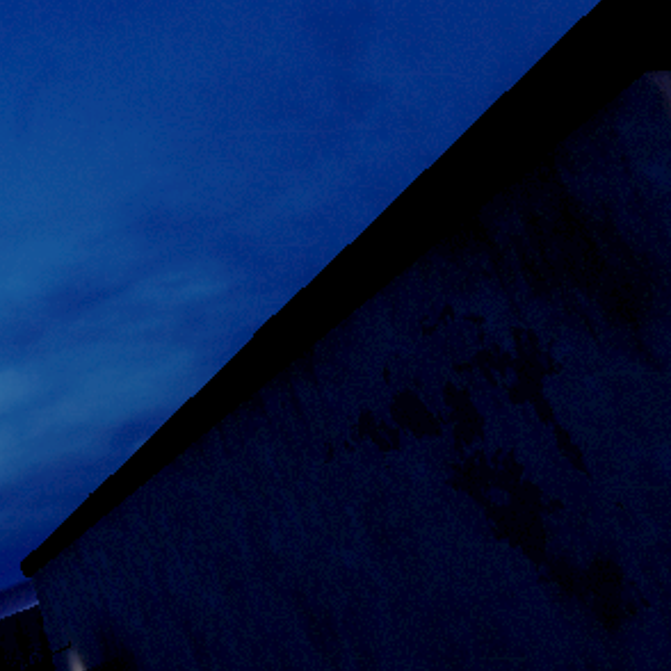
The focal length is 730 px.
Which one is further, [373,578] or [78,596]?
[78,596]

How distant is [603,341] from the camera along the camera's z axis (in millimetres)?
2615

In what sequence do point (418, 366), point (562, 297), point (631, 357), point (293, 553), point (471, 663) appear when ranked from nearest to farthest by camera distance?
point (631, 357) < point (562, 297) < point (418, 366) < point (471, 663) < point (293, 553)

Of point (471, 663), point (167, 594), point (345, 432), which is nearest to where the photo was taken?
point (471, 663)

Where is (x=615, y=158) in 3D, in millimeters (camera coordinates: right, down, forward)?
(973, -610, 2367)

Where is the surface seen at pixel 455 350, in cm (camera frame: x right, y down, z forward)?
(56, 6, 332)

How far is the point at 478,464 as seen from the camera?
3.39m

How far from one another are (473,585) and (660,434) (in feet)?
4.84

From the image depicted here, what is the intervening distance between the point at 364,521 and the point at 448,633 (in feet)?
2.47

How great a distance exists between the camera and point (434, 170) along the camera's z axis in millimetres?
3013

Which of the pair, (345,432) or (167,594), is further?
(167,594)

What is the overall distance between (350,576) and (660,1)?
3.62 metres

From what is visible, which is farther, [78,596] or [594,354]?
[78,596]

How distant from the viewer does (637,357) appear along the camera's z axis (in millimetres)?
2508

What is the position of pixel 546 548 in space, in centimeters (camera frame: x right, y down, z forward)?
(91, 90, 315)

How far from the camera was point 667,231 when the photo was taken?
228 centimetres

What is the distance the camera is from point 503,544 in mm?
3383

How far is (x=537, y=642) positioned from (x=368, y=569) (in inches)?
50.2

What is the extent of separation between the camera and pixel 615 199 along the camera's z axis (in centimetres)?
241

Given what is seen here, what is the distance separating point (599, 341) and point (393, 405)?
55.4 inches

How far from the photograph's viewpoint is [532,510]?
3.16 meters

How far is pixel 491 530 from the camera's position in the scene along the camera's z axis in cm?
343

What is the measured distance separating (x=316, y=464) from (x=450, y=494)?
1.23 meters
